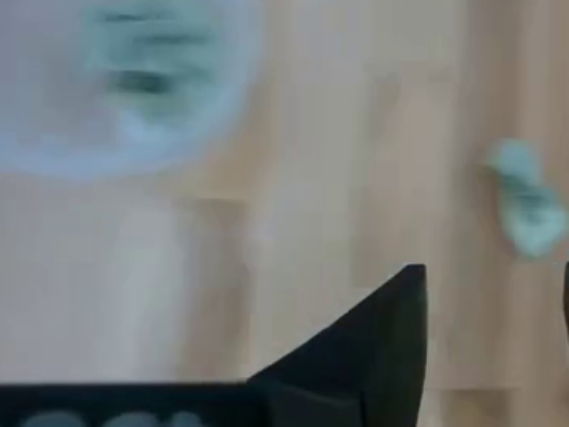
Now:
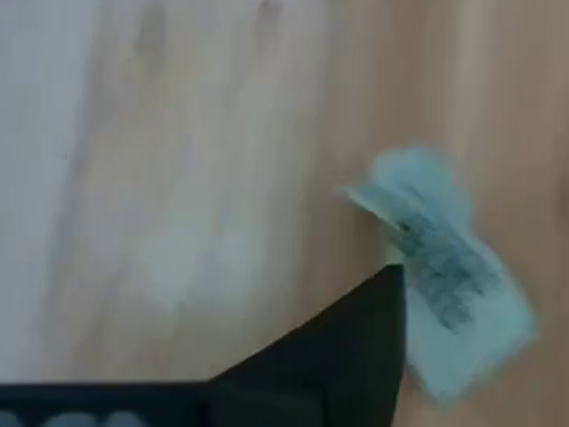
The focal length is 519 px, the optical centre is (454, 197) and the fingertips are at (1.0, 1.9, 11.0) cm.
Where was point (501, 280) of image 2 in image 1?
[556, 204]
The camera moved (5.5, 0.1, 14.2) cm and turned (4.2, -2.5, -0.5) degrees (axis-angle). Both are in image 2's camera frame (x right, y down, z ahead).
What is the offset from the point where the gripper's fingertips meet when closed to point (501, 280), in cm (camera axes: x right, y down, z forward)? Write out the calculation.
Same point in image 1: (556, 204)
Lens distortion: small
Without the rotation = (556, 204) rotated by (-4.2, 2.5, 0.5) degrees = (580, 243)
Parallax in x = 580 - 501 = 79 px
Pixels from centre = 580 - 454 = 126 px
Depth = (focal length × move right - pixels from centre × move ahead) / parallax = (519 × 5.5 - 126 × 14.2) / 79 = (2854.5 - 1789.2) / 79 = 1065.3 / 79 = 13.5 cm
Right of the camera = (x - centre x) × depth / focal length = (501 - 454) × 13.5 / 519 = 1.2 cm
Down from the camera = (y - centre y) × depth / focal length = (280 - 197) × 13.5 / 519 = 2.2 cm
Offset = (right, down, depth) - fingertips = (1.2, 2.2, 13.5) - (1.0, 1.9, 11.0) = (0.2, 0.3, 2.5) cm
If I closed now, would that point be between the fingertips? no
